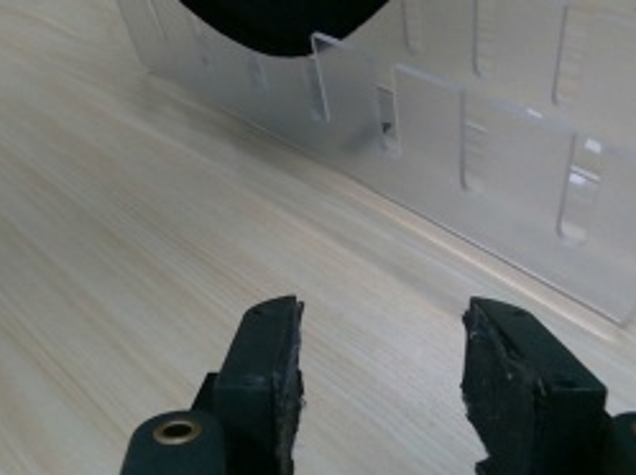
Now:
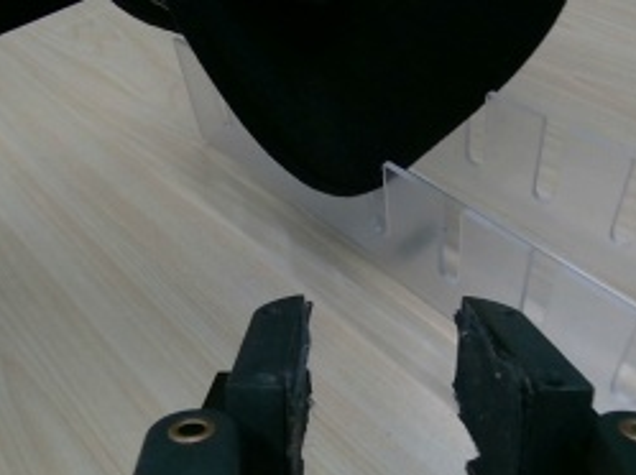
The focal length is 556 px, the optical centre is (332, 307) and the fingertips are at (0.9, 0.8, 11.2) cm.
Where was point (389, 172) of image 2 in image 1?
[320, 42]
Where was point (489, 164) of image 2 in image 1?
[427, 48]
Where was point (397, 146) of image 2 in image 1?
[326, 20]
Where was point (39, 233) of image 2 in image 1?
out of view
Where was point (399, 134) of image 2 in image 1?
[333, 8]
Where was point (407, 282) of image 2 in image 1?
[355, 173]
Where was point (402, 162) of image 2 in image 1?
[335, 31]
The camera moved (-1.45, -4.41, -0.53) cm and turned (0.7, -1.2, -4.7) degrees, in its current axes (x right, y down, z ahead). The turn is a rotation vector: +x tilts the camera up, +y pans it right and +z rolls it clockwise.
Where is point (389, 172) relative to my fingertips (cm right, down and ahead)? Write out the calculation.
Same point in image 1: (320, 42)
Lens distortion: small
Without the rotation = (320, 42) rotated by (-0.7, 1.2, 4.7) degrees = (353, 51)
Shift in y = 51 - 172 = -121 px
Pixels from centre = 51 - 307 = -256 px
Depth = (focal length * move down - pixels from centre * move ahead) / shift = (556 * (-4.41) - (-256) * (-0.53)) / (-121) = (-2451.96 - 135.68) / (-121) = -2587.64 / (-121) = 21.4 cm
Right of the camera = (x - centre x) * depth / focal length = (389 - 332) * 21.4 / 556 = 2.2 cm
Down from the camera = (y - centre y) * depth / focal length = (172 - 307) * 21.4 / 556 = -5.2 cm
Offset = (right, down, depth) - fingertips = (2.2, -5.2, 21.4) - (0.9, 0.8, 11.2) = (1.3, -6.0, 10.2) cm
Between the fingers? no
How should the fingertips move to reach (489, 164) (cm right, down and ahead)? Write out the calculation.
Same point in image 1: (427, 48)
Lens distortion: small
Without the rotation = (427, 48) rotated by (-0.7, 1.2, 4.7) degrees = (459, 64)
Shift in y = 64 - 164 = -100 px
Pixels from centre = 64 - 307 = -243 px
Depth = (focal length * move down - pixels from centre * move ahead) / shift = (556 * (-4.41) - (-243) * (-0.53)) / (-100) = (-2451.96 - 128.79) / (-100) = -2580.75 / (-100) = 25.8 cm
Right of the camera = (x - centre x) * depth / focal length = (489 - 332) * 25.8 / 556 = 7.3 cm
Down from the camera = (y - centre y) * depth / focal length = (164 - 307) * 25.8 / 556 = -6.6 cm
Offset = (right, down, depth) - fingertips = (7.3, -6.6, 25.8) - (0.9, 0.8, 11.2) = (6.4, -7.4, 14.6) cm
Between the fingers? no
